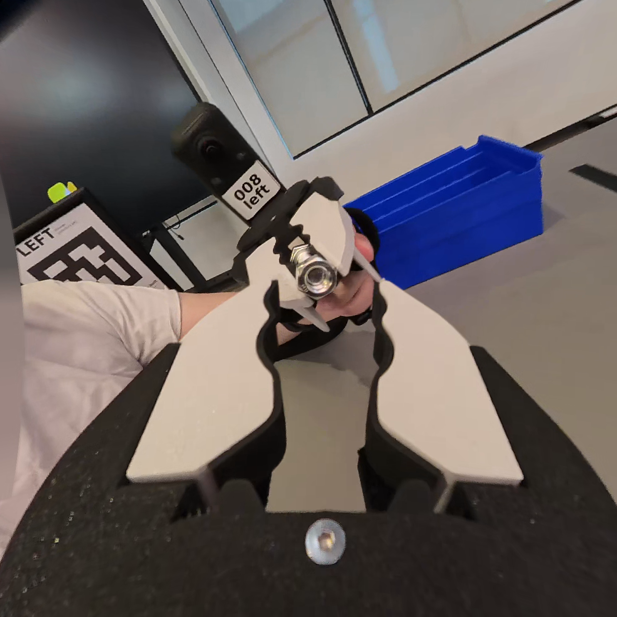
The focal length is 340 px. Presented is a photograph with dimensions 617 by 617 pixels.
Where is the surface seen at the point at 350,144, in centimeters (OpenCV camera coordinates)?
(33.5, -129.6, 263.7)

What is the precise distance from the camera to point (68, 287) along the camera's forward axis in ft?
1.442

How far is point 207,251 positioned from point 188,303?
2.966 meters

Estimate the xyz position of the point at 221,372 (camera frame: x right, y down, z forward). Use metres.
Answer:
(-0.021, 0.016, 0.083)

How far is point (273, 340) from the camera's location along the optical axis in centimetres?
10.6

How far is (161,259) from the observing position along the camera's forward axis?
9.774 feet

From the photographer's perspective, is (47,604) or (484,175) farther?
(484,175)

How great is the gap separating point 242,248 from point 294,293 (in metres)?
0.101

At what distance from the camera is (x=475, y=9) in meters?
2.156

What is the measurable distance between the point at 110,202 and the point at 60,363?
1.655 metres

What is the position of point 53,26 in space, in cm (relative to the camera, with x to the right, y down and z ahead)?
(-99.7, -110.5, 137.8)

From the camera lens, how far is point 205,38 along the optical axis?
2.397 m

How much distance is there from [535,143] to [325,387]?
9.923ft

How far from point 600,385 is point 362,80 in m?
2.816

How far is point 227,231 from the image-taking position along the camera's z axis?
123.13 inches

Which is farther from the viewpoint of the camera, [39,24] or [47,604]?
[39,24]

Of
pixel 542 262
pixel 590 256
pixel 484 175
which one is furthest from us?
pixel 484 175

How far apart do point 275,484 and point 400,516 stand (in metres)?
0.321

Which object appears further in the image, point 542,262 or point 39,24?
point 39,24

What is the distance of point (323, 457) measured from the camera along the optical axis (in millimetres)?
330

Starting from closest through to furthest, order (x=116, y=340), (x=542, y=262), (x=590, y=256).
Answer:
(x=590, y=256), (x=542, y=262), (x=116, y=340)

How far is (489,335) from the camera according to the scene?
33.9 cm

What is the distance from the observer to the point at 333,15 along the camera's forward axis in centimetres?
227.9
